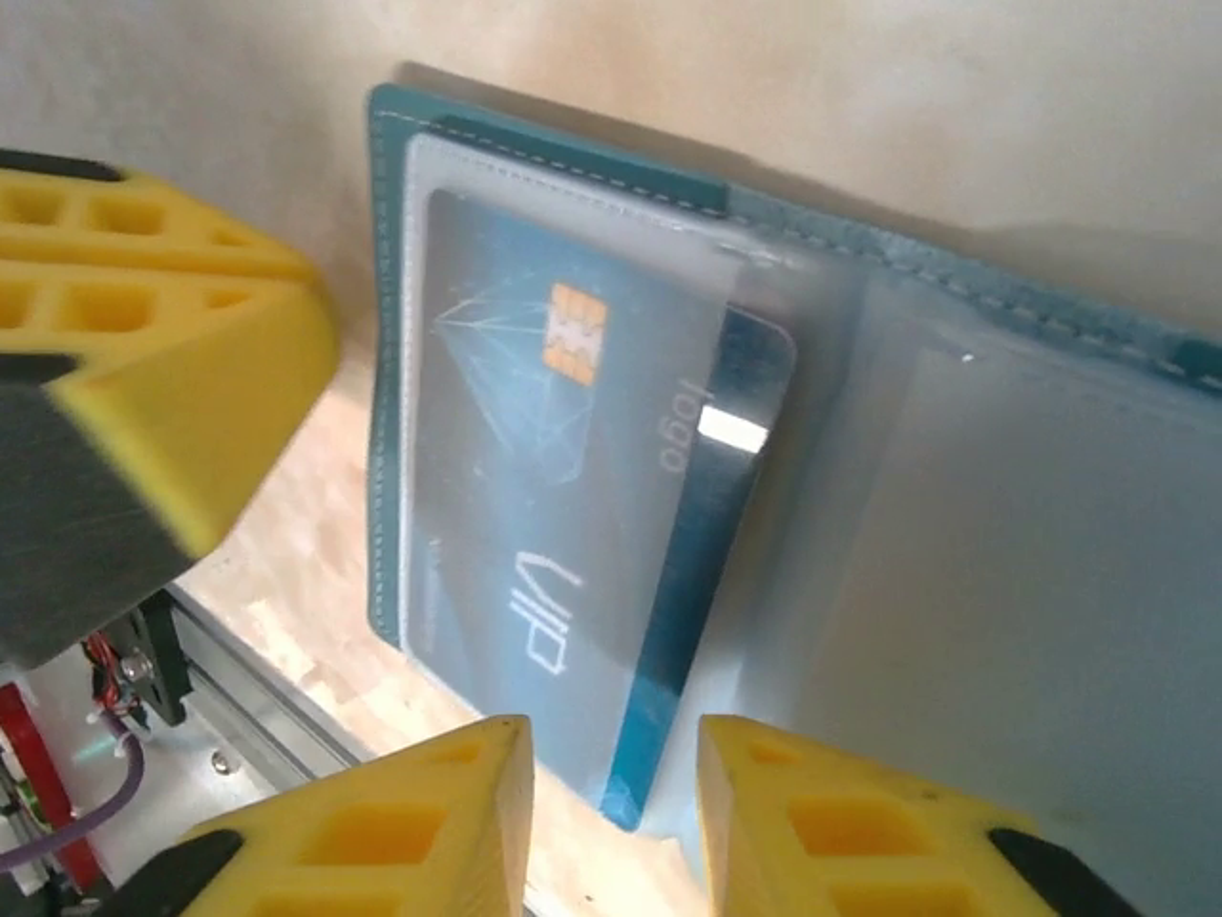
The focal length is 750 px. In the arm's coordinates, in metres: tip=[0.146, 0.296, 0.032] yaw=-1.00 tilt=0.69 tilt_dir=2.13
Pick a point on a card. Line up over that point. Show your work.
Card: at (535, 497)
Spot straight below the gripper: (678, 691)
Error right in the picture ≈ -0.025 m
Error up in the picture ≈ 0.023 m
Picture right, in the arm's axes = (cos(yaw), sin(yaw)) = (cos(-1.00), sin(-1.00)) = (0.540, -0.841)
Picture up, in the arm's axes = (-sin(yaw), cos(yaw)) = (0.841, 0.540)
Move = error right × picture right + error up × picture up = -0.025 × (0.540, -0.841) + 0.023 × (0.841, 0.540) = (0.006, 0.033) m
Target = tip + move = (0.146, 0.296) + (0.006, 0.033) = (0.152, 0.329) m
Length of the move = √(0.006² + 0.033²) = 0.034 m
Already lined up (within 0.02 m)? 0.034 ≥ 0.02, so no
